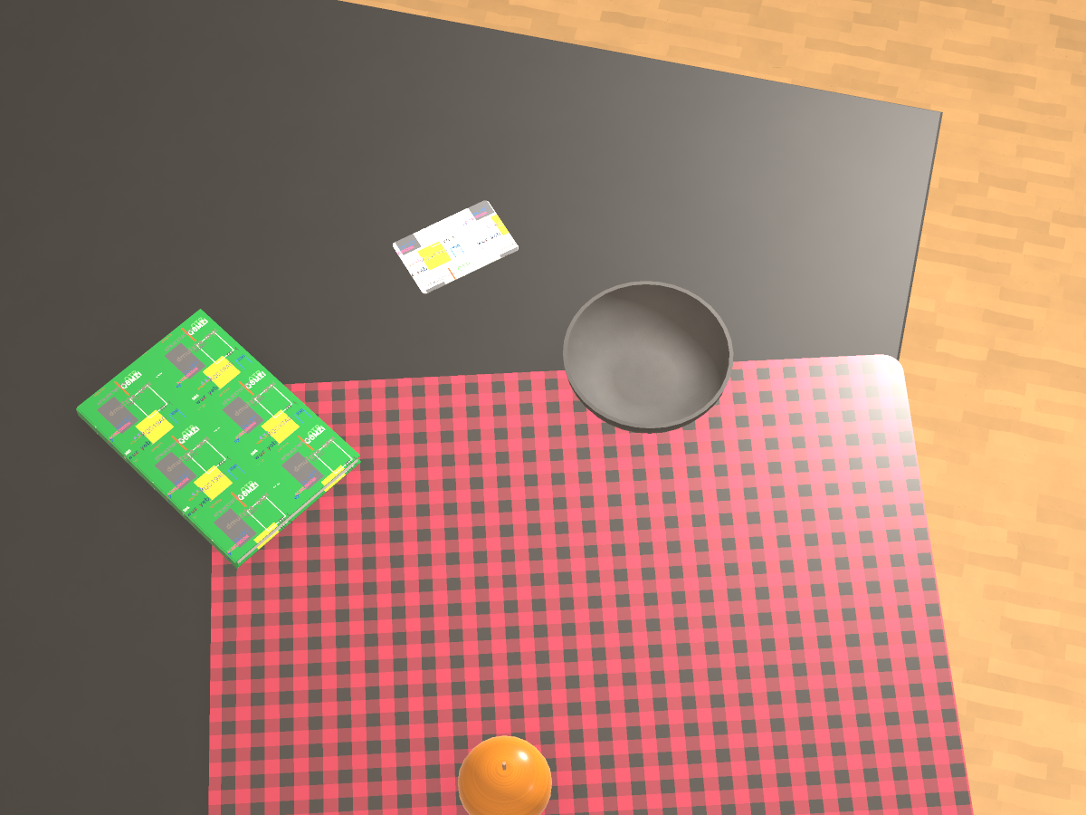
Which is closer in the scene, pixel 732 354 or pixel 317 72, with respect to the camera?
pixel 732 354

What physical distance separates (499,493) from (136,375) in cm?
29.1

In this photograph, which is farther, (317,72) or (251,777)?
(317,72)

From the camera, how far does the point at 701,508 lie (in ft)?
5.447

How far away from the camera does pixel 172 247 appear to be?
1772 mm

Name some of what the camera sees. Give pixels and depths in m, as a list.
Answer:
- bowl [647, 357]: 1.718 m
- book [218, 437]: 1.675 m

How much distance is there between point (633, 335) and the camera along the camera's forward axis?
1.725 metres

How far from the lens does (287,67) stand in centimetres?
185.8

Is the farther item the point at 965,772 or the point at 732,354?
the point at 732,354

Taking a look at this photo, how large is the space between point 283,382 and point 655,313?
0.947 ft

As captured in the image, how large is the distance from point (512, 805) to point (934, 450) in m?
1.246

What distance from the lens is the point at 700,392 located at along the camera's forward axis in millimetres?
1696

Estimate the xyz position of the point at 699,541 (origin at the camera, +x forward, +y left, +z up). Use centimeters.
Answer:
(164.7, -11.4, -9.8)

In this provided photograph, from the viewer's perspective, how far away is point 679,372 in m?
1.711

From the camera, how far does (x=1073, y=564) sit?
2.557 m

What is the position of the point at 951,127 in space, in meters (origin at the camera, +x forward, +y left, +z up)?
(2.852, -0.518, 0.355)

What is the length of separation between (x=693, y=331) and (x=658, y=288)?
43 millimetres

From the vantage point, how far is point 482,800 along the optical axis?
59.02 inches
